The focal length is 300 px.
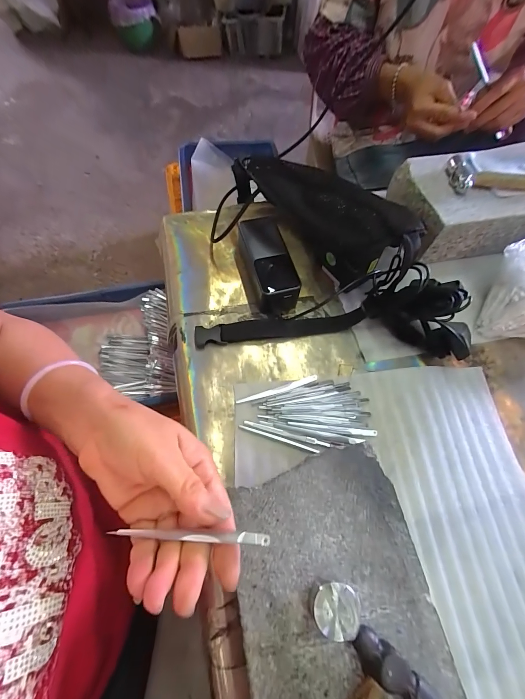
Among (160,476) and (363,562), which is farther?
(363,562)

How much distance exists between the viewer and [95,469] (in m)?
0.21

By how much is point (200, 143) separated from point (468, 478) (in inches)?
40.22

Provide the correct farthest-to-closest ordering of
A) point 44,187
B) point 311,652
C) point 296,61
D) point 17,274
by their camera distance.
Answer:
point 296,61 > point 44,187 > point 17,274 > point 311,652

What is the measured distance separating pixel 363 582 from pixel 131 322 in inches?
26.20

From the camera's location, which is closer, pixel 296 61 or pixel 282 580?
pixel 282 580

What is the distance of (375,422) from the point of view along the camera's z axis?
0.34m

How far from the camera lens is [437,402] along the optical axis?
347 millimetres

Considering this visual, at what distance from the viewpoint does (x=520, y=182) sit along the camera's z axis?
42.0cm

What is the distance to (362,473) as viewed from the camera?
27.3cm

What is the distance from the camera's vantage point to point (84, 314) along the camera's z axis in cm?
69.4

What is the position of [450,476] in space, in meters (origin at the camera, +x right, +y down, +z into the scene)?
(0.202, 0.137, 0.320)

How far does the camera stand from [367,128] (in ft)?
2.20

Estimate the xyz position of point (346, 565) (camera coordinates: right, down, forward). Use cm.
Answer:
(6.9, 17.7, 24.4)

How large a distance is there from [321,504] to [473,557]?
17.4 cm

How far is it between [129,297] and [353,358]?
0.53 meters

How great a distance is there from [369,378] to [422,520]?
0.16m

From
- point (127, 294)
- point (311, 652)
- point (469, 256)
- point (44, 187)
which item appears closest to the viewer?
point (311, 652)

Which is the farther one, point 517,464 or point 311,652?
point 517,464

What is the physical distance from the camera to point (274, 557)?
24.4 cm

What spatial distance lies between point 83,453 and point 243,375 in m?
0.20

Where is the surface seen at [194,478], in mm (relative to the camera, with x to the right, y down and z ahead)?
(-45, 86, 197)

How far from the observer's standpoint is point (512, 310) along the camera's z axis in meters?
0.39
